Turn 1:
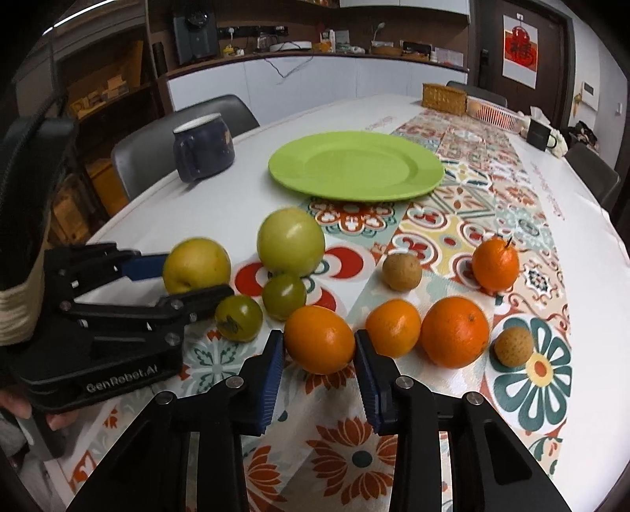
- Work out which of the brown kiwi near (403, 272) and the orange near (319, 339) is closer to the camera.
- the orange
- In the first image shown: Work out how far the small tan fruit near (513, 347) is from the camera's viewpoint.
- approximately 10.4 cm
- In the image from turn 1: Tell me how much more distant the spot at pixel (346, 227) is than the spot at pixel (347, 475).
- approximately 12.4 cm
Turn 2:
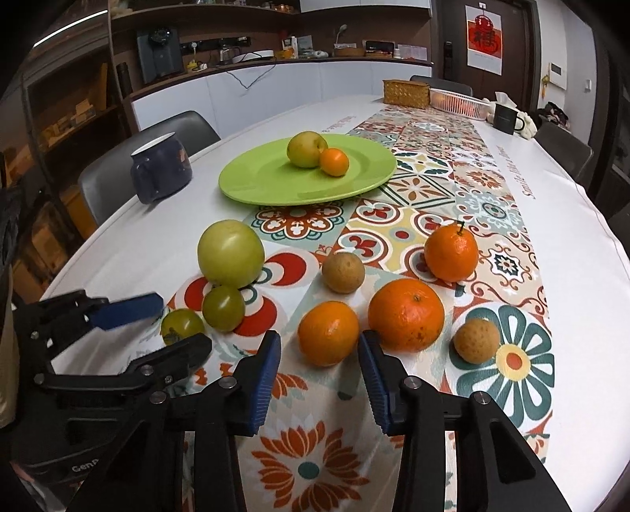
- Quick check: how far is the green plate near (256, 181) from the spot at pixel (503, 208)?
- approximately 30.3 cm
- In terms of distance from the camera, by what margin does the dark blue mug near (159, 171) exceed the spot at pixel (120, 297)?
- approximately 9.3 cm
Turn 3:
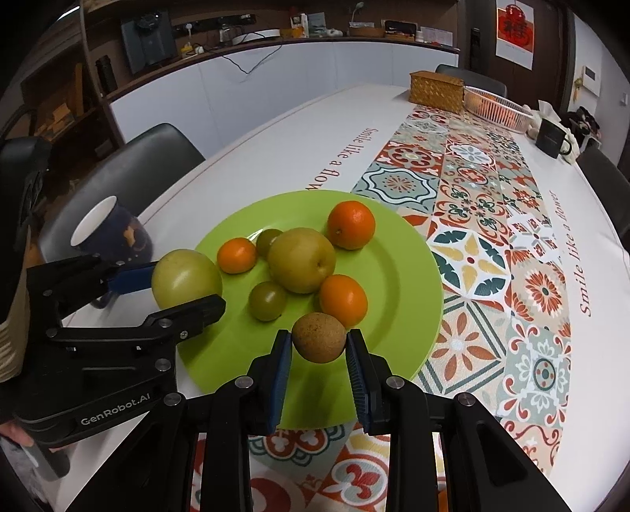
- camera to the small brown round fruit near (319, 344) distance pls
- approximately 10.9 cm
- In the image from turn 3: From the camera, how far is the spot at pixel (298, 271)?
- approximately 16.4 cm
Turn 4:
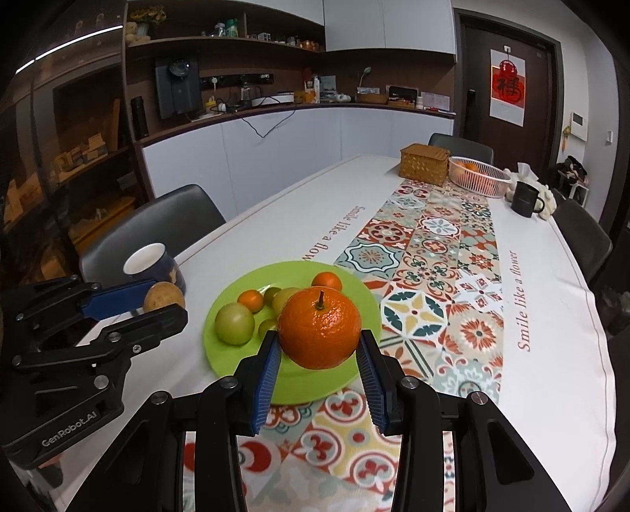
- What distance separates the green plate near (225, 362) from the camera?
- approximately 24.2 cm
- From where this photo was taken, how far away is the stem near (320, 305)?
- approximately 10.4 cm
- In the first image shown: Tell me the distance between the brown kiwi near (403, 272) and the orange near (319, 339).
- approximately 7.4 cm
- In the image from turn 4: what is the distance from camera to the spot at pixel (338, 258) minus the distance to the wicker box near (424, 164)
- approximately -27.4 cm
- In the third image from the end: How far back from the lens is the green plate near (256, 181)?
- approximately 27.5 cm
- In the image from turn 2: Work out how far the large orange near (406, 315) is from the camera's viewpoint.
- approximately 10.8 cm
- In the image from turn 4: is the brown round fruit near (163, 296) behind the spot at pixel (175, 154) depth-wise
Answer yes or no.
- no
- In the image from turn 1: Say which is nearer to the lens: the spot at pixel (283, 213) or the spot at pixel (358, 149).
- the spot at pixel (283, 213)
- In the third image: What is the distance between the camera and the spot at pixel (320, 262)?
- approximately 16.8 cm
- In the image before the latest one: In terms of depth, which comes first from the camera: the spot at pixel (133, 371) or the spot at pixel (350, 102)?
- the spot at pixel (133, 371)
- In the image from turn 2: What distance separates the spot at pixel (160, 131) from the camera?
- approximately 40.3 cm
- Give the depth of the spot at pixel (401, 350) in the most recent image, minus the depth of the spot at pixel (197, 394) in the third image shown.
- 11.4 cm
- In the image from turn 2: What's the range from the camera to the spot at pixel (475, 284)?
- approximately 15.4 cm
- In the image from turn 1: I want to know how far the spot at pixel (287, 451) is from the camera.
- approximately 10.0 cm
